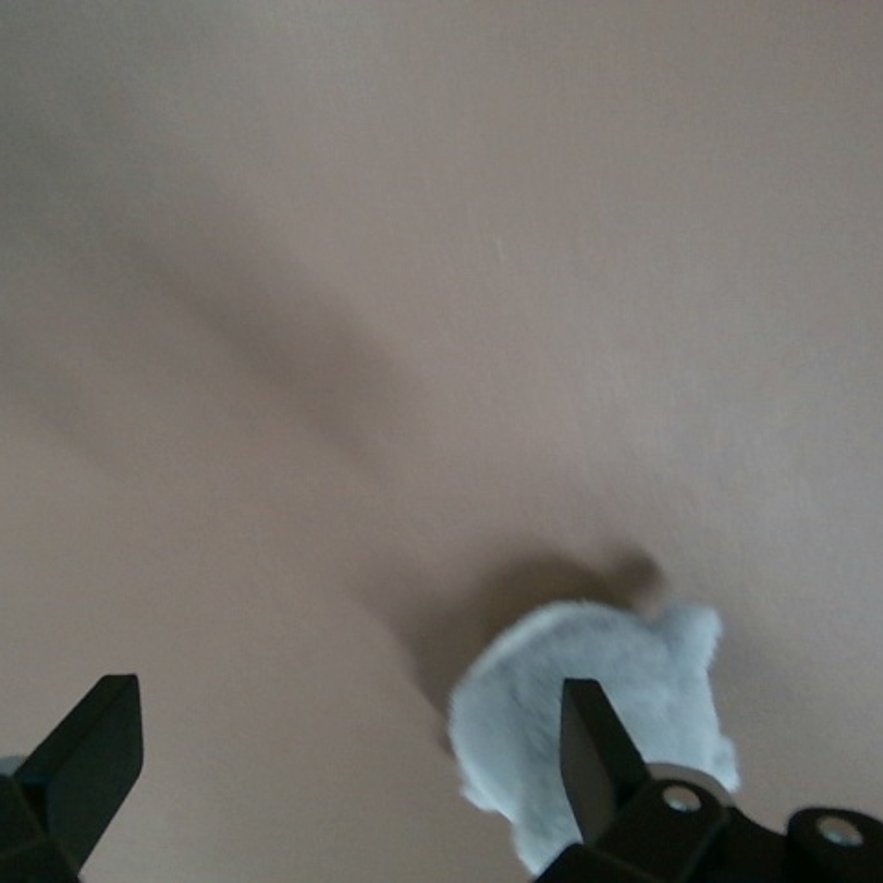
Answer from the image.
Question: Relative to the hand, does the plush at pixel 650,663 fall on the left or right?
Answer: Right, that's it.

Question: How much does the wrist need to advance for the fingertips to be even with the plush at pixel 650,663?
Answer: The plush at pixel 650,663: 6.4 centimeters.

